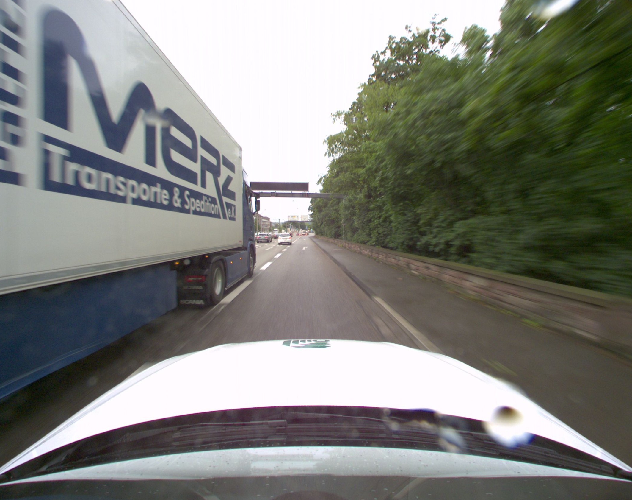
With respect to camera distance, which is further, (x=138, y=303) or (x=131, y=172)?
(x=138, y=303)

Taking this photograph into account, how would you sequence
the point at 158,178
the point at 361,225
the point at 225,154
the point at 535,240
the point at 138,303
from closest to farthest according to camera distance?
the point at 138,303, the point at 158,178, the point at 535,240, the point at 225,154, the point at 361,225

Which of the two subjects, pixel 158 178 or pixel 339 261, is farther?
pixel 339 261

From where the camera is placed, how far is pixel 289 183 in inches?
1220

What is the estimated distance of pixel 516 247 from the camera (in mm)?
5772

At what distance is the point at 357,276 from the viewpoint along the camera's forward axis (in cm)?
962

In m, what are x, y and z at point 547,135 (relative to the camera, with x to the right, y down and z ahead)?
(4.59, -2.24, 5.83)

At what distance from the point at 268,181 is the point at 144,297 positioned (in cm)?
2865

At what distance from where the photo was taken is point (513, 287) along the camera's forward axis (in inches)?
203

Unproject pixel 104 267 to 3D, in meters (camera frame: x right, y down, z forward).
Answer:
(-2.05, 0.16, 2.70)

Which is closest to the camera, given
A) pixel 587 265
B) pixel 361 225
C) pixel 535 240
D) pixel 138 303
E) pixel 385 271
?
pixel 138 303

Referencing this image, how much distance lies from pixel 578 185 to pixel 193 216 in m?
6.39

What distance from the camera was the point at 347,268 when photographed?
11.6 meters

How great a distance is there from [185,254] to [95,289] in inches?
80.9

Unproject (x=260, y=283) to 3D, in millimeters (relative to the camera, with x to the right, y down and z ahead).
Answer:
(-1714, 974, 8748)

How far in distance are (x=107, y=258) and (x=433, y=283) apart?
24.4ft

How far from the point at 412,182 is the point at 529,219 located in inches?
296

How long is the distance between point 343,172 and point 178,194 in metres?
15.7

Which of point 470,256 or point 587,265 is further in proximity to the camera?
point 470,256

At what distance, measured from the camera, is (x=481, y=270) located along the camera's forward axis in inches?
250

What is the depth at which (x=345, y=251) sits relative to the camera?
839 inches

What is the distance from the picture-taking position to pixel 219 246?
250 inches

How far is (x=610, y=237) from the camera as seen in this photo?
6.23m
